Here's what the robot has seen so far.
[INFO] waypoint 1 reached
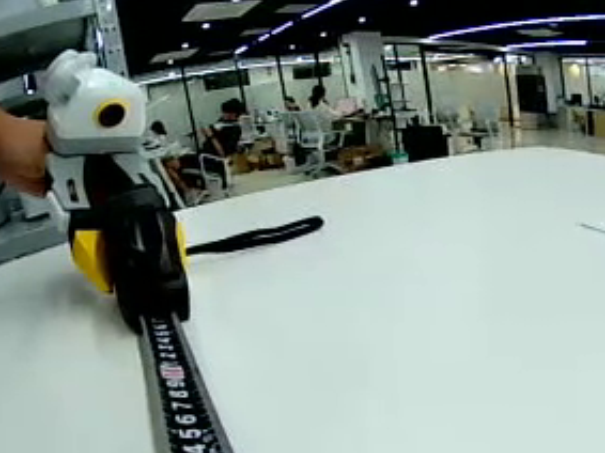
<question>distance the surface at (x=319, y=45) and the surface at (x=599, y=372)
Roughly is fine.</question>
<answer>6.4 metres</answer>
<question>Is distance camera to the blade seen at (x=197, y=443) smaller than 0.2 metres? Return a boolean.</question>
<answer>true</answer>
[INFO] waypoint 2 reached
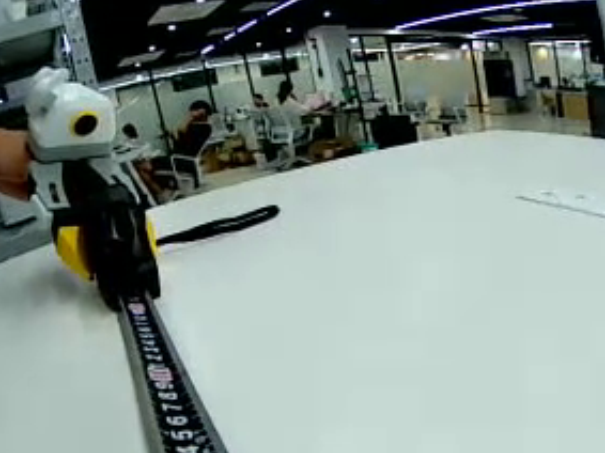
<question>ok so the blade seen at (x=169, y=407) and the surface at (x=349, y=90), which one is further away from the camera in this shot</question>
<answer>The surface at (x=349, y=90) sits farther back.</answer>
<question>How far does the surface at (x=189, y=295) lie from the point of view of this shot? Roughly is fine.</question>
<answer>It's roughly 0.3 metres from the lens.</answer>
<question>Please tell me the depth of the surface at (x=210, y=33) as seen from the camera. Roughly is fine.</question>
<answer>It's about 5.7 metres away.</answer>
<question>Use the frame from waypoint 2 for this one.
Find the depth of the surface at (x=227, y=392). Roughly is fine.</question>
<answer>Approximately 0.2 metres.</answer>
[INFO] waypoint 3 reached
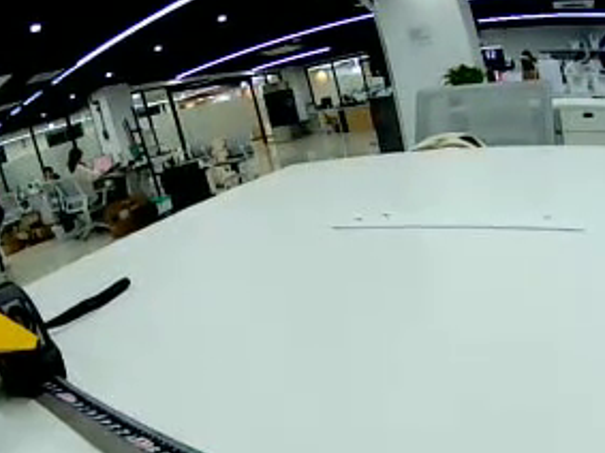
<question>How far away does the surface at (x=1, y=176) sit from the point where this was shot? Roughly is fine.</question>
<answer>Approximately 4.7 metres.</answer>
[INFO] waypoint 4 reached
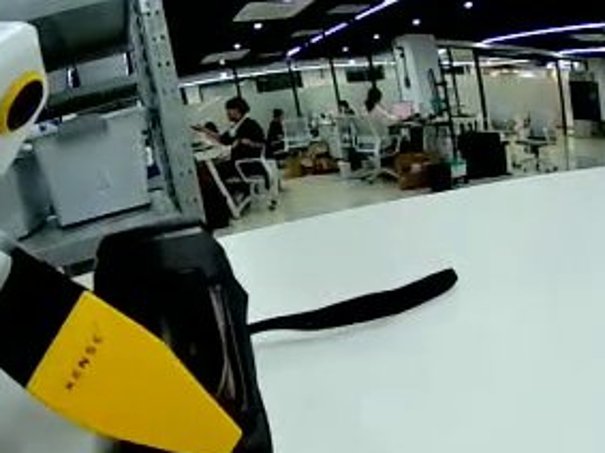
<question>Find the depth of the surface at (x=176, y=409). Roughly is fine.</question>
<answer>The camera is 0.1 metres from the surface at (x=176, y=409).</answer>
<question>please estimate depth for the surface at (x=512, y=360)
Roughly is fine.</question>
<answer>Depth: 0.2 metres.</answer>
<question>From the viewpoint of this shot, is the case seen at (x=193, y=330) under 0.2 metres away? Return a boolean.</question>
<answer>true</answer>
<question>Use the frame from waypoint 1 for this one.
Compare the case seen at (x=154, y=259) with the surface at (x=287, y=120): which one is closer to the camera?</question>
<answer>The case seen at (x=154, y=259) is in front.</answer>
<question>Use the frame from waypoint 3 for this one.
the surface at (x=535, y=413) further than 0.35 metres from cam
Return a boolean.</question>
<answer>false</answer>
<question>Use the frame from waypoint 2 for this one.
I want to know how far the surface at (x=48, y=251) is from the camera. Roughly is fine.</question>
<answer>Maybe 0.5 metres.</answer>
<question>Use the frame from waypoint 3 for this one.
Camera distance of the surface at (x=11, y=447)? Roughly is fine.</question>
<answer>The surface at (x=11, y=447) sits about 0.2 metres away.</answer>
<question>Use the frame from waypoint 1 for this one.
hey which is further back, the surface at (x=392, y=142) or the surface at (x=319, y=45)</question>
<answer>Looks like the surface at (x=319, y=45).</answer>
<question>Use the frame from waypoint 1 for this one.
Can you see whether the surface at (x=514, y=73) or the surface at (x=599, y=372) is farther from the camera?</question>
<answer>The surface at (x=514, y=73) is deeper.</answer>
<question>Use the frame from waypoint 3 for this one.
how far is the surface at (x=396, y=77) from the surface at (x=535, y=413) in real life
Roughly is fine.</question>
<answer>They're about 5.2 metres apart.</answer>
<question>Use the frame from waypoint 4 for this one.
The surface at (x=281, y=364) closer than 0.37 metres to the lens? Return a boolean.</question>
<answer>true</answer>
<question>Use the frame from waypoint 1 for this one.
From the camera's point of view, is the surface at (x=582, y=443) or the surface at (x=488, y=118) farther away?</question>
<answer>The surface at (x=488, y=118) is the farther one.</answer>
